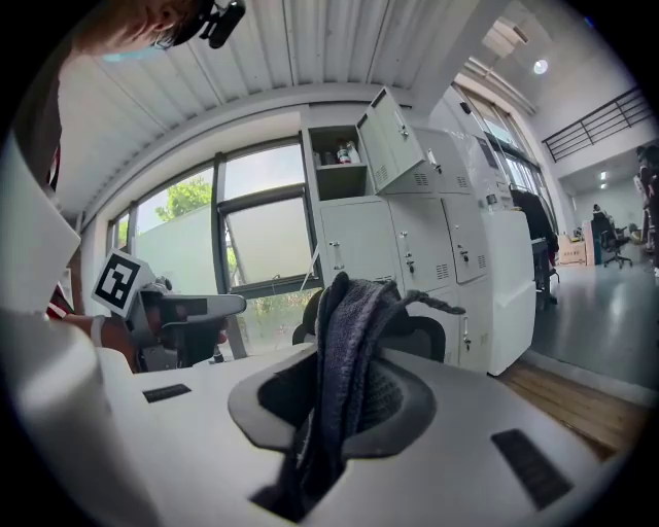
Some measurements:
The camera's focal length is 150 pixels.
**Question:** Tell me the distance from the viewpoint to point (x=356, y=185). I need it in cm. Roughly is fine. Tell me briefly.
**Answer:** The distance from the camera to point (x=356, y=185) is 84 cm.

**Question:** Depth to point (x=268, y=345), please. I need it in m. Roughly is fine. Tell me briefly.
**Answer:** The z-distance from the camera to point (x=268, y=345) is 1.36 m.

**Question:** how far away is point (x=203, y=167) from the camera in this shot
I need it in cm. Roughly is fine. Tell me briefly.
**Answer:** From the viewpoint of this photo, point (x=203, y=167) is 131 cm away.

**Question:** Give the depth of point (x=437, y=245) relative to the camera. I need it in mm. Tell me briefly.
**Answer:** Point (x=437, y=245) sits 641 mm from the camera.

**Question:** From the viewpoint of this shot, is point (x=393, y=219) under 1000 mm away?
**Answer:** Yes.

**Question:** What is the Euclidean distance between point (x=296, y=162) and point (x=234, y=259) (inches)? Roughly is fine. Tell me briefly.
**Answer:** Between point (x=296, y=162) and point (x=234, y=259), the distance is 46 in.

